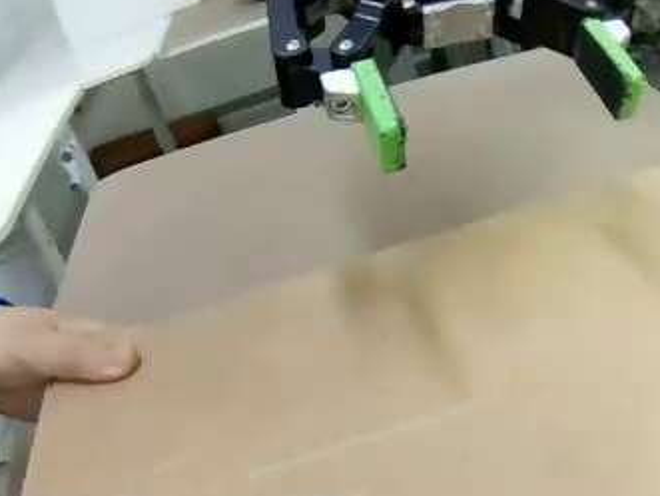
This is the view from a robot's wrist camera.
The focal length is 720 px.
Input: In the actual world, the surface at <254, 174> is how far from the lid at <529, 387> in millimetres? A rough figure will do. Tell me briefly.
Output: About 496 millimetres.
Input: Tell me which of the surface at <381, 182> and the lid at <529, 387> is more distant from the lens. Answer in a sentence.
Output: The surface at <381, 182> is deeper.
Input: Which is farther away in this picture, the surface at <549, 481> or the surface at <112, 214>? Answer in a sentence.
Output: It's the surface at <112, 214>.
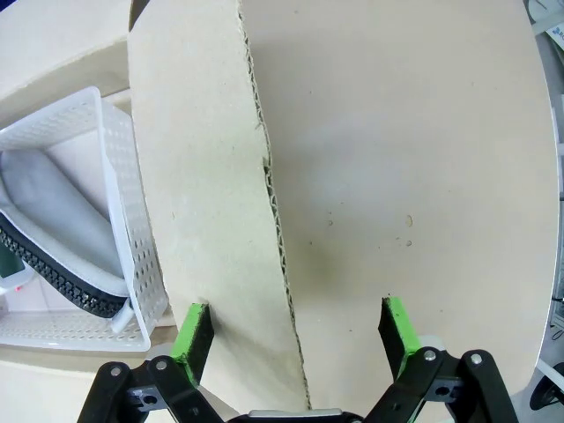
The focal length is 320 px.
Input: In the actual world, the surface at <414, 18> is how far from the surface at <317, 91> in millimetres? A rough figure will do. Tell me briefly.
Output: About 135 millimetres.
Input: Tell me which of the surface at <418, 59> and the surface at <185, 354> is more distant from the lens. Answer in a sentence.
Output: The surface at <418, 59> is deeper.
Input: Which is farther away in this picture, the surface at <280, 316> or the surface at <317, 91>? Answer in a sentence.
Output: It's the surface at <317, 91>.
